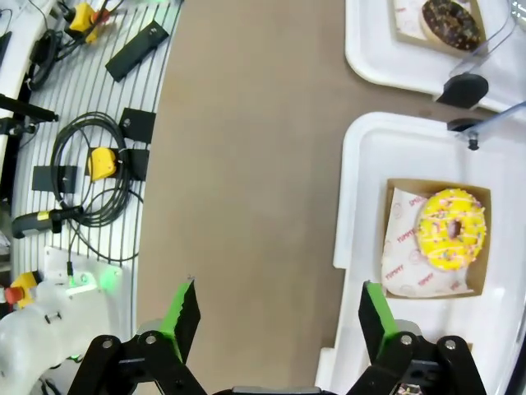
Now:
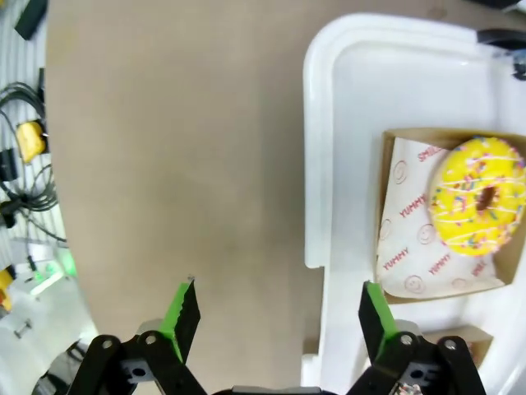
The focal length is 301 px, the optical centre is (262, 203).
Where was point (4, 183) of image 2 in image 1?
[60, 193]
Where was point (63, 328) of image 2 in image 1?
[86, 331]
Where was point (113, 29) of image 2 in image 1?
[221, 93]
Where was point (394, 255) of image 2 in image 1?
[393, 269]
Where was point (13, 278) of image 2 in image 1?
[38, 281]
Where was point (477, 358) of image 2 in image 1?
hidden
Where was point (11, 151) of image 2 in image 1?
[75, 167]
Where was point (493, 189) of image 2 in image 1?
[460, 223]
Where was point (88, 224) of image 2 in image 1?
[166, 226]
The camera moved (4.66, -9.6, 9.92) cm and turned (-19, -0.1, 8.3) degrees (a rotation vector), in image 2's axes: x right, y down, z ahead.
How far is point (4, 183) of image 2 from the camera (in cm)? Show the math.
Same point in image 1: (60, 193)
Lens distortion: too large to triangulate
Estimated depth ≈ 41.8 cm
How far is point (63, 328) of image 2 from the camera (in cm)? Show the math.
Same point in image 1: (86, 331)
Lens distortion: too large to triangulate
Estimated depth ≈ 40.0 cm
